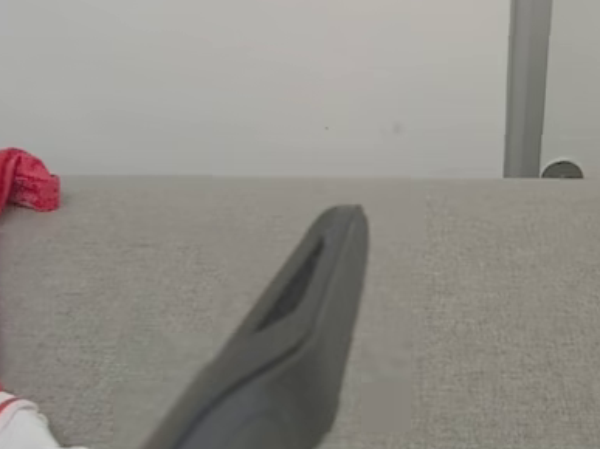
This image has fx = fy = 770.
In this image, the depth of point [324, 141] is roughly 0.719 meters.
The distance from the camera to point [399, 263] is 0.399 meters.
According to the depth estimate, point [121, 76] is 0.708 meters from the camera.
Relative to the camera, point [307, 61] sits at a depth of 0.677 meters.
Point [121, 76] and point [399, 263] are 0.398 meters apart.
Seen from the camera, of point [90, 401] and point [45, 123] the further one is point [45, 123].
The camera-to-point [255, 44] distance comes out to 0.674 meters.
